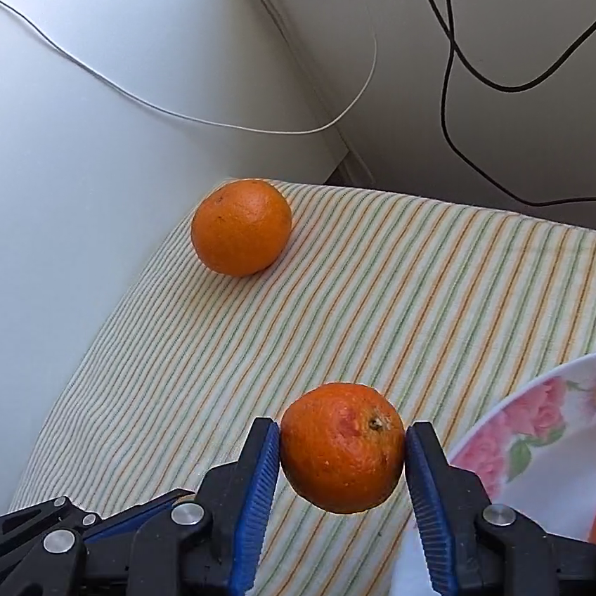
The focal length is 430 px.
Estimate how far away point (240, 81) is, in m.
0.398
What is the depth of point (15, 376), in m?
0.303
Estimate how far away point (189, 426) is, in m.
0.251
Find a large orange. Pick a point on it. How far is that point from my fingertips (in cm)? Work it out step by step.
Where the fingertips would meet: at (340, 442), depth: about 12.9 cm
Large orange: at (340, 436), depth: about 10.8 cm
Forward = object depth - fingertip depth = 10.8 - 12.9 = -2.1 cm
Right of the fingertips: about 0.0 cm
Down from the fingertips: about -0.8 cm
Total distance = sqrt(forward^2 + right^2 + down^2) = sqrt((-2.1)^2 + 0.0^2 + (-0.8)^2) = 2.2 cm
